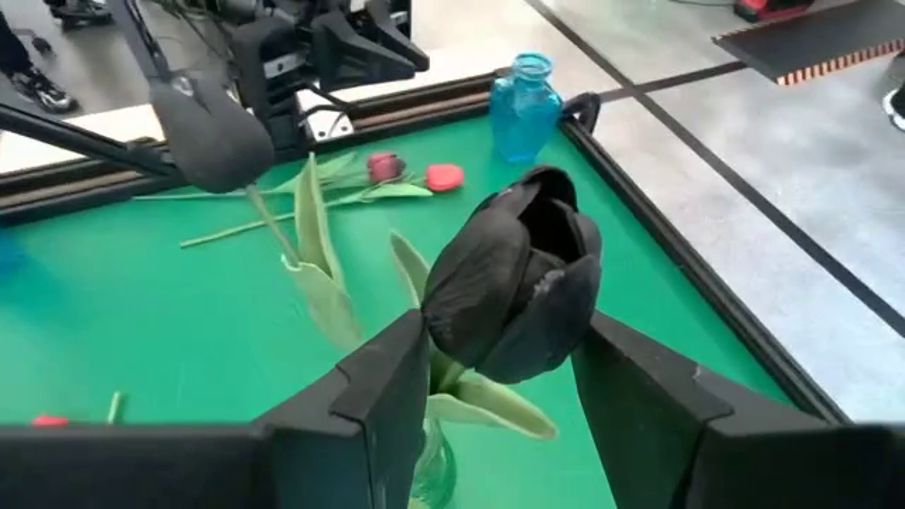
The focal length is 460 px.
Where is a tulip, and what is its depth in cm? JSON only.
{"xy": [514, 280], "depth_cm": 9.1}
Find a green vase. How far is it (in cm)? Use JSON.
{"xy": [434, 467], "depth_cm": 30.1}
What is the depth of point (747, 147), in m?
2.033
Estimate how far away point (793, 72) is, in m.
2.396
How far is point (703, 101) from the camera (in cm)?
225.3
